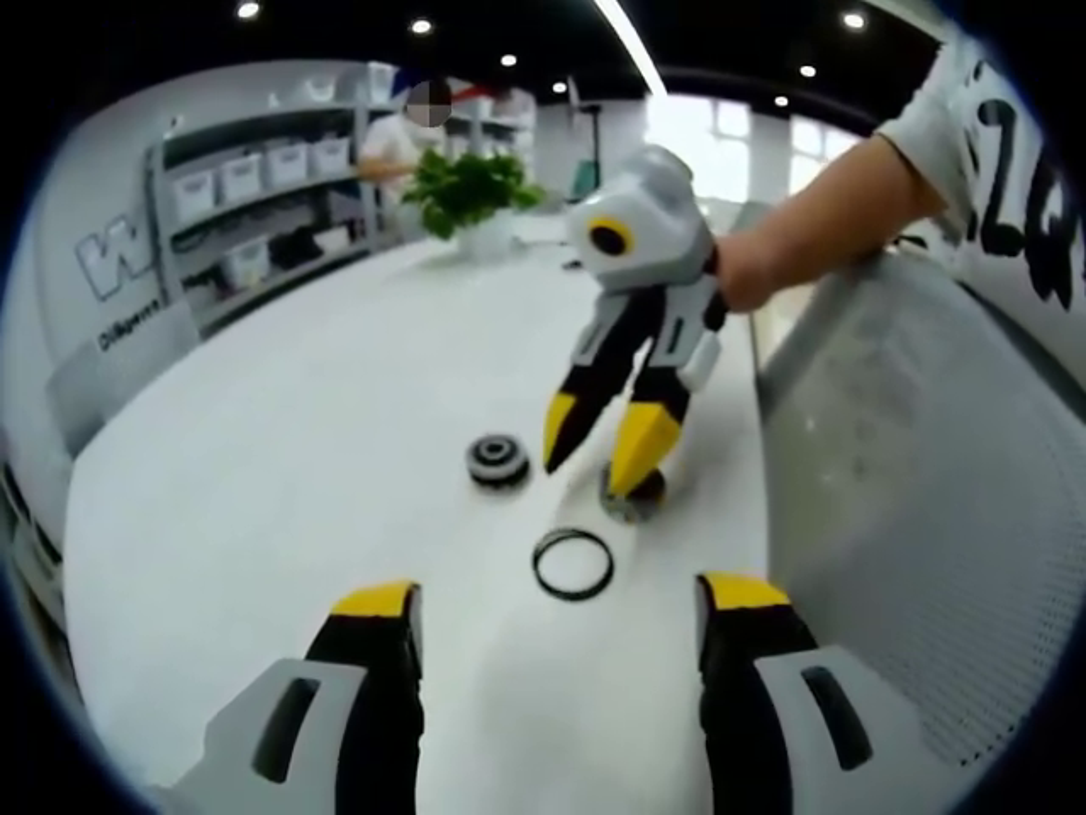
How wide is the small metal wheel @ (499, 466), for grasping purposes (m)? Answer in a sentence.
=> It measures about 0.041 m.
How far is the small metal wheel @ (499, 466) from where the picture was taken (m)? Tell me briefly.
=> About 0.231 m from the camera.
